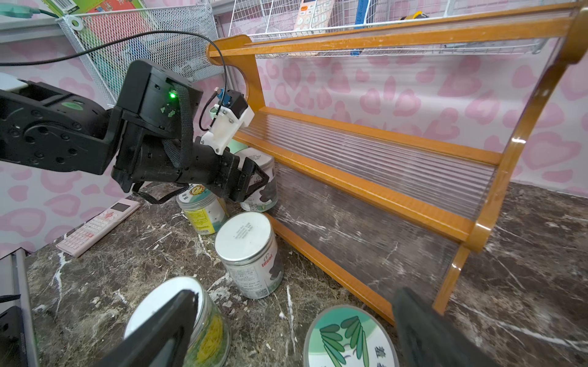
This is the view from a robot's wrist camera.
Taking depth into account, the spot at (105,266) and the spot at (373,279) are 20.8 inches apart.
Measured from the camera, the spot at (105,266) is 16.9 inches away.
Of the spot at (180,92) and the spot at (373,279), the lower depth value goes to the spot at (180,92).
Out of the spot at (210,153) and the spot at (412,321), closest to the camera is the spot at (412,321).
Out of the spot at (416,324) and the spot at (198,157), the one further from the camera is the spot at (198,157).
